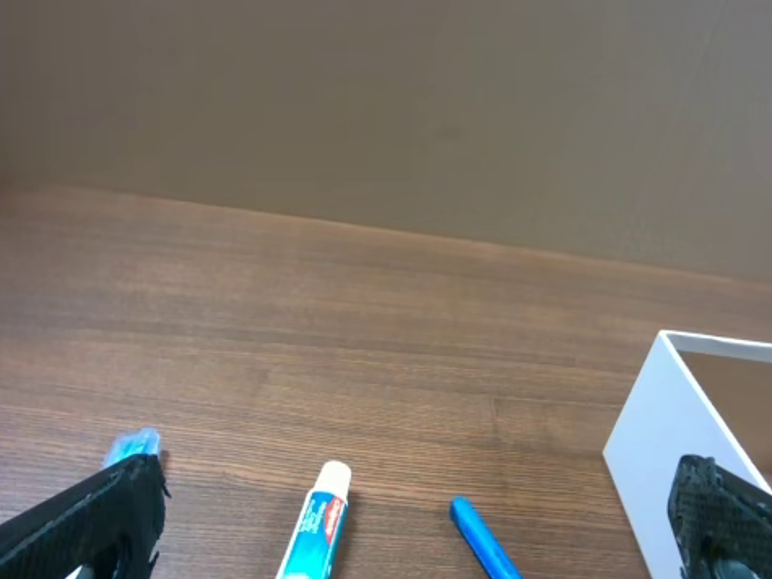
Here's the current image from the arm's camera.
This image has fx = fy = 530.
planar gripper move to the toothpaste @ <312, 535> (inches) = left: 2, down: 5
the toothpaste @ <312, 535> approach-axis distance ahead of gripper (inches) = 4
